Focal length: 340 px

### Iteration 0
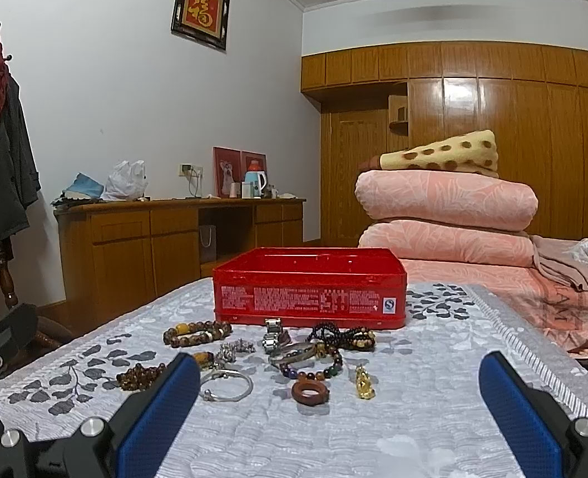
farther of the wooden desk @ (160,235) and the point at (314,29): the point at (314,29)
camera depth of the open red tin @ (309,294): 16.0 in
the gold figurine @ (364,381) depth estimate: 10.1 in
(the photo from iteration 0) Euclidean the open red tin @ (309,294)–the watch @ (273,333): 3.0 in

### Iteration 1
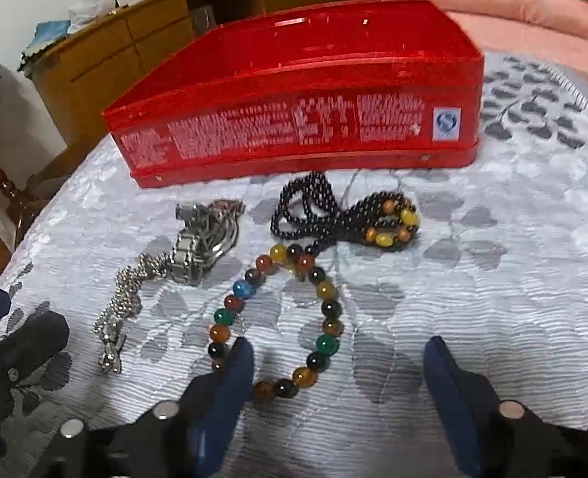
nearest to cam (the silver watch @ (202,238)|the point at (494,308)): the point at (494,308)
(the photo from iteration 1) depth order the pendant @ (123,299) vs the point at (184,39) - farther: the point at (184,39)

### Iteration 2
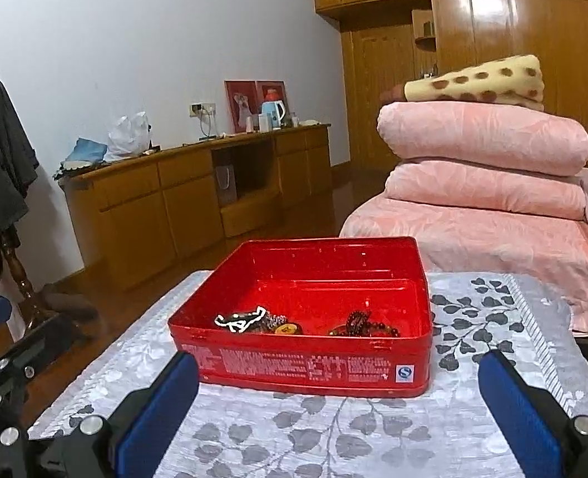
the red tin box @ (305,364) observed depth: 11.0 in
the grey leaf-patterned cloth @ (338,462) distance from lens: 8.6 in
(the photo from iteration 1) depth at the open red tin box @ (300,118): 7.1 in
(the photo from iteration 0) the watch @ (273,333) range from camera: 13.9 in
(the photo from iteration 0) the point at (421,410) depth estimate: 8.7 in
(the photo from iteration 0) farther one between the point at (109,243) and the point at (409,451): the point at (109,243)
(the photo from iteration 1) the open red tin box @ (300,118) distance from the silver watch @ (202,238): 3.3 in
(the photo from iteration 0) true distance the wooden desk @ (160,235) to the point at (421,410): 73.1 in
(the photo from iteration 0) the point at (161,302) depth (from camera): 20.4 in
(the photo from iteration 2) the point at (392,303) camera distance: 16.6 in
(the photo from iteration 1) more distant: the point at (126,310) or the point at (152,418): the point at (126,310)
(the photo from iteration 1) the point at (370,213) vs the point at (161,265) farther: the point at (161,265)
